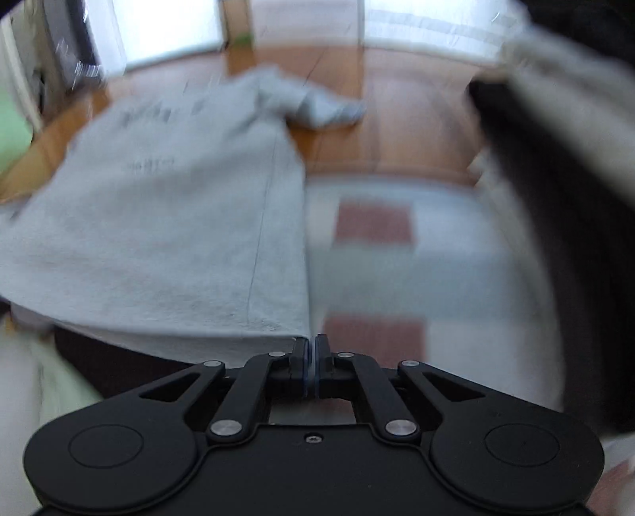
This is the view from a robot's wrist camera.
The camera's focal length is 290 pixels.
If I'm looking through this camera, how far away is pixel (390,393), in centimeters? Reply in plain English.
From where the picture was taken, pixel (390,393) is about 7.0 centimeters away.
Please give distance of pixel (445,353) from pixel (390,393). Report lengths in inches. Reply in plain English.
Measured point to point, pixel (445,353) and pixel (390,393) are 6.1 inches apart.
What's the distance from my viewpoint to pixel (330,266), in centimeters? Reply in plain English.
Pixel (330,266) sits 25.8 centimeters from the camera.
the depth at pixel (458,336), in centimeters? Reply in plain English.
From the lens, pixel (458,336) is about 20.9 centimeters away.
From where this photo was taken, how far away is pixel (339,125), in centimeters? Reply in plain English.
From where the picture was taken, pixel (339,125) is about 42.5 centimeters away.
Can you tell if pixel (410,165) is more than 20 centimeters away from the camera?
Yes
